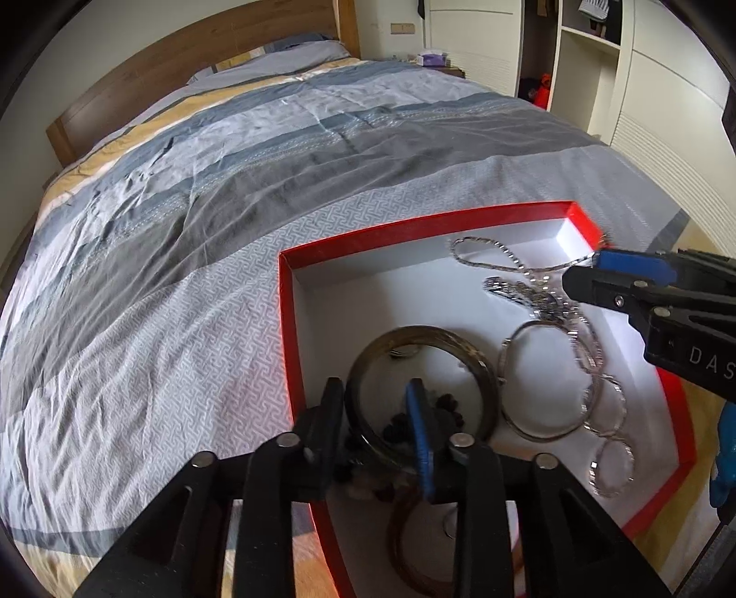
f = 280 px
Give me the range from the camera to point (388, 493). 11.2 cm
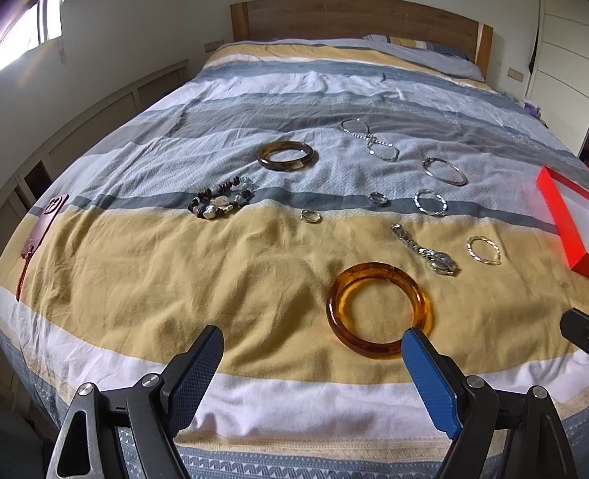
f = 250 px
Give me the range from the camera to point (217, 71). 98.9 cm
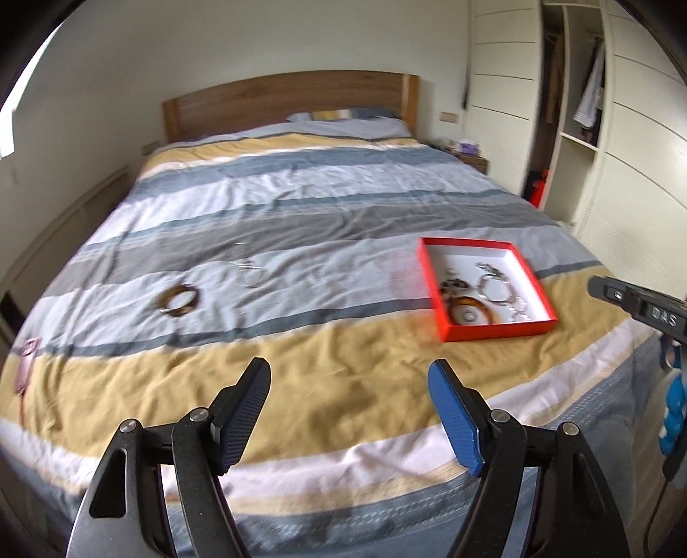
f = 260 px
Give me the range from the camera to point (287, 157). 107.8 cm
